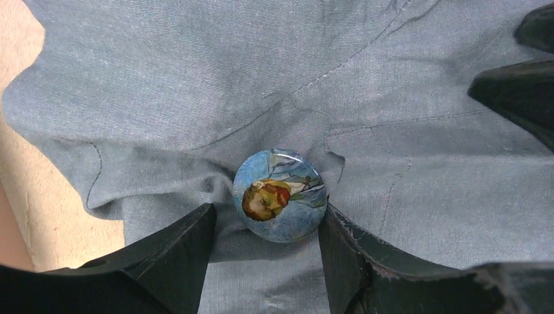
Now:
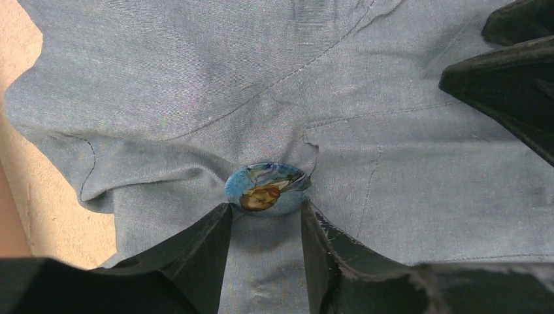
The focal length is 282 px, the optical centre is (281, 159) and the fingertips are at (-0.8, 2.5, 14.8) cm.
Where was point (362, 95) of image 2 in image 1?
[388, 103]
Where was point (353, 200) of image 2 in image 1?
[372, 211]
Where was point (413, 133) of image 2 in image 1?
[441, 143]
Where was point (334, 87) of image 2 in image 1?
[358, 94]
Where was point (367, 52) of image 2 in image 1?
[396, 57]
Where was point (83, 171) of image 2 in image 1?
[89, 176]
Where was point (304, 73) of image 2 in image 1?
[328, 79]
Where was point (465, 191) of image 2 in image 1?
[488, 202]
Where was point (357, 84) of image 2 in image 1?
[383, 91]
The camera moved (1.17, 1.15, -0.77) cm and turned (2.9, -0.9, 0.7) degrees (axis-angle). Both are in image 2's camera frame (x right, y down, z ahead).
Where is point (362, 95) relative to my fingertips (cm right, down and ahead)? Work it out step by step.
Match in image 1: (388, 103)
Lens distortion: small
Corrected for the turn = (388, 103) rotated by (-2.9, 0.9, -0.7) degrees = (392, 116)
Disparity in x = 392 - 362 = 30 px
Pixels from centre = 392 - 281 = 111 px
Depth = (focal length × move right - pixels from centre × move ahead) / disparity = (282 × 1.17 - 111 × (-0.77)) / 30 = (329.94 - (-85.47)) / 30 = 415.41 / 30 = 13.8 cm
Right of the camera = (x - centre x) × depth / focal length = (362 - 281) × 13.8 / 282 = 4.0 cm
Down from the camera = (y - centre y) × depth / focal length = (95 - 159) × 13.8 / 282 = -3.1 cm
Offset = (right, down, depth) - fingertips = (4.0, -3.1, 13.8) - (-0.8, 2.5, 14.8) = (4.8, -5.6, -1.0) cm
Is that point where the fingertips would close? no
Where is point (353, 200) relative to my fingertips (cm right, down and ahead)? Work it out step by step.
Match in image 1: (372, 211)
Lens distortion: small
Corrected for the turn = (372, 211) rotated by (-2.9, 0.9, -0.7) degrees = (379, 225)
Disparity in x = 379 - 353 = 26 px
Pixels from centre = 379 - 281 = 98 px
Depth = (focal length × move right - pixels from centre × move ahead) / disparity = (282 × 1.17 - 98 × (-0.77)) / 26 = (329.94 - (-75.46)) / 26 = 405.4 / 26 = 15.6 cm
Right of the camera = (x - centre x) × depth / focal length = (353 - 281) × 15.6 / 282 = 4.0 cm
Down from the camera = (y - centre y) × depth / focal length = (200 - 159) × 15.6 / 282 = 2.3 cm
Offset = (right, down, depth) - fingertips = (4.0, 2.3, 15.6) - (-0.8, 2.5, 14.8) = (4.8, -0.2, 0.8) cm
Is that point where the fingertips would close? maybe
